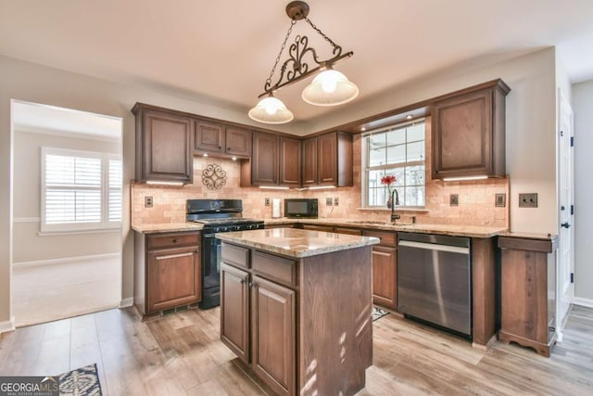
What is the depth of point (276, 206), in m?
4.625
